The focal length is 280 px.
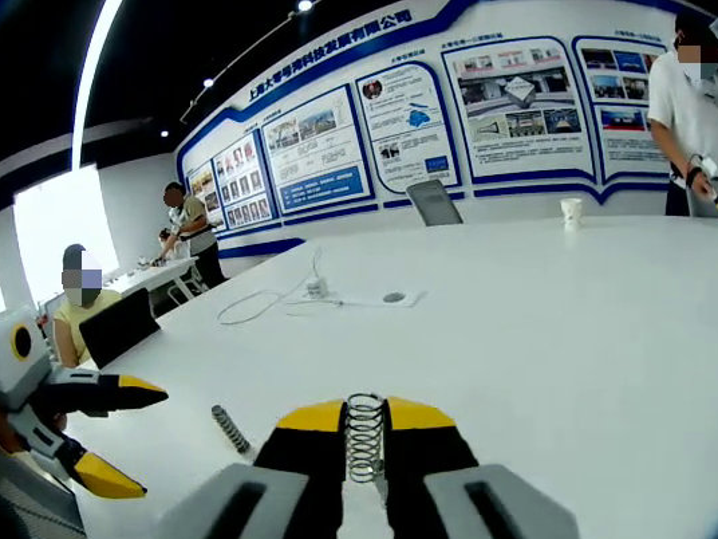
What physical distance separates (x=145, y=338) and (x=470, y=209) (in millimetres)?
2125

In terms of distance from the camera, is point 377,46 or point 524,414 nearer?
point 524,414

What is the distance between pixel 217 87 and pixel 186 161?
4.771ft

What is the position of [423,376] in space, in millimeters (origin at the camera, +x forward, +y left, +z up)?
(288, -71, -117)

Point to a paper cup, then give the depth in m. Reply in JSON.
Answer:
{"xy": [572, 212], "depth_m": 0.595}

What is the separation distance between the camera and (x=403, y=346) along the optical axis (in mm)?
353

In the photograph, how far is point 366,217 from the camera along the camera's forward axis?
2.52 m

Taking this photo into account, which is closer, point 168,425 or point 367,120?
point 168,425

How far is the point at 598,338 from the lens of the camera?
0.777 feet

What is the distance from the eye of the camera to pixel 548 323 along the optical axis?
302 mm

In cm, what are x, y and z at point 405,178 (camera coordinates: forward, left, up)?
(218.4, -37.3, 73.5)

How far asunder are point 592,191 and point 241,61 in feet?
12.44

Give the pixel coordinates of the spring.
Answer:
[363, 436]

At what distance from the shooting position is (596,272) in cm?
37.2

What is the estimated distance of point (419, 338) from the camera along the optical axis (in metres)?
0.36

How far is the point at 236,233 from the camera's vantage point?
3623 millimetres

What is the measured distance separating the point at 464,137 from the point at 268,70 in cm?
220.0

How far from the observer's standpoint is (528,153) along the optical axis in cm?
160.8

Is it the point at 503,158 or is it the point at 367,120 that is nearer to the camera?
the point at 503,158
